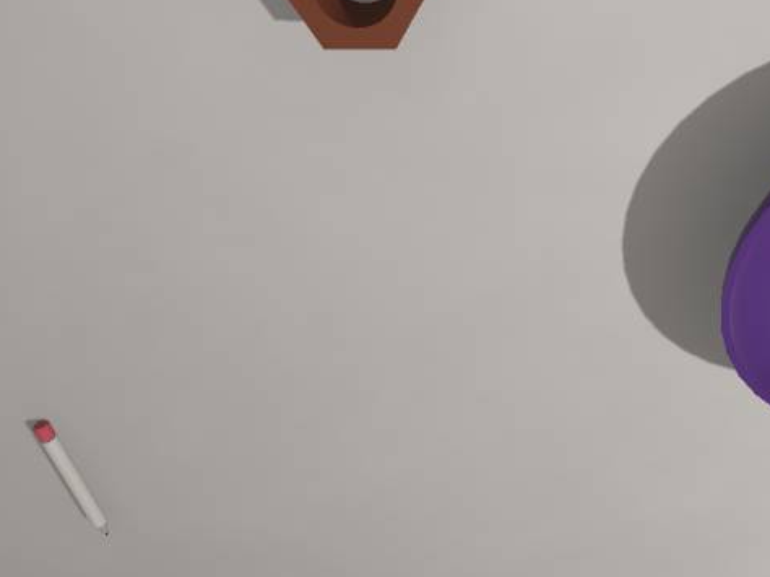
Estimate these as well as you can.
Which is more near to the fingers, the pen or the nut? the nut
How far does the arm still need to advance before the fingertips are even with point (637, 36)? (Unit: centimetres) 20.9 cm
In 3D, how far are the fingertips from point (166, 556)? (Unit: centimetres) 44.2 cm
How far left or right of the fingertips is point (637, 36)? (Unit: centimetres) 6.4 cm right
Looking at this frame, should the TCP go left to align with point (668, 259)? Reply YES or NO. NO
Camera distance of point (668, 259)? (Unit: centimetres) 33.4 cm
